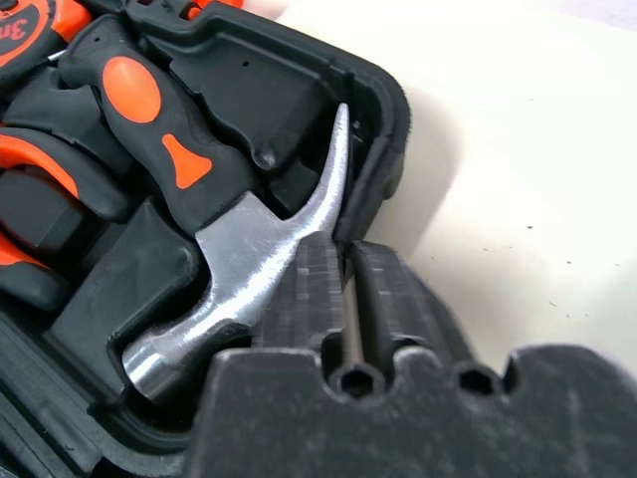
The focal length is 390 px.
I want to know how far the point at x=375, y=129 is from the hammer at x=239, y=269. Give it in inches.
1.9 inches

